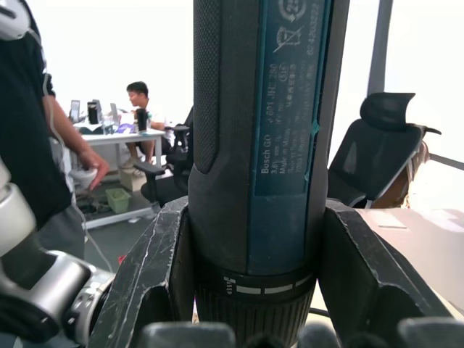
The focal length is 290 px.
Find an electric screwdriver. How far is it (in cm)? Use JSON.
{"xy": [263, 121], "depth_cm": 6.0}
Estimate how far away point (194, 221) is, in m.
0.075
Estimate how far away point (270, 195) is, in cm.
6.5
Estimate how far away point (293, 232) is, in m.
0.069
